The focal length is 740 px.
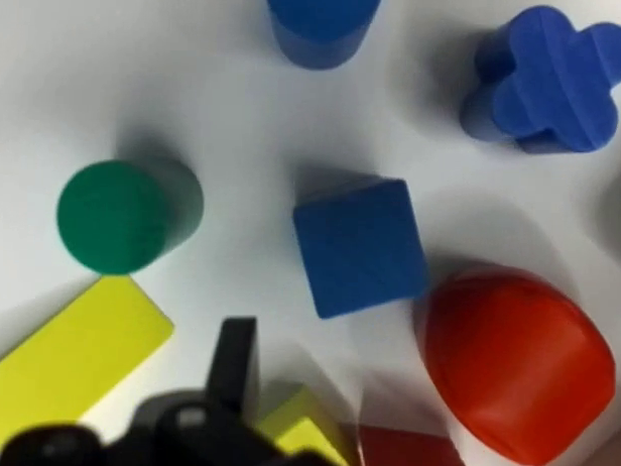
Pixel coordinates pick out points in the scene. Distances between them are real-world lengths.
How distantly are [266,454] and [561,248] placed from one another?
177 mm

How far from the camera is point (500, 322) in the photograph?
207 millimetres

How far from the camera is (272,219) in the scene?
9.71 inches

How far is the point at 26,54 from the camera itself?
0.786ft

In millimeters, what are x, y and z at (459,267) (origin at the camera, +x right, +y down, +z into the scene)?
(50, 12, 250)

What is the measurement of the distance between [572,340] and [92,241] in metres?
0.133

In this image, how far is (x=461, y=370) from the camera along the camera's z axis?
8.23 inches

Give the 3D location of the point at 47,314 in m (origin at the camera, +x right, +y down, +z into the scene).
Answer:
(-0.088, 0.027, 0.248)

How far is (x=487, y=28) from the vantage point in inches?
9.53

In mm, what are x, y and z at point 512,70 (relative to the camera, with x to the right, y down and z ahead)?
(56, -45, 206)

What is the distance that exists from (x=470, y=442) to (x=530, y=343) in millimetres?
64

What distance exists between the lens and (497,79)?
0.216m

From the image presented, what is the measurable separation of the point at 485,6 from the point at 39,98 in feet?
0.481

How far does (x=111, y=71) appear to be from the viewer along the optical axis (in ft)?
0.789

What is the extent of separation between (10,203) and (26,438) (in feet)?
0.505

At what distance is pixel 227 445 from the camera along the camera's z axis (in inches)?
4.22

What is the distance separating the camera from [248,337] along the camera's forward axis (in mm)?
144

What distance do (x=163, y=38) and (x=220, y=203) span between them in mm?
55
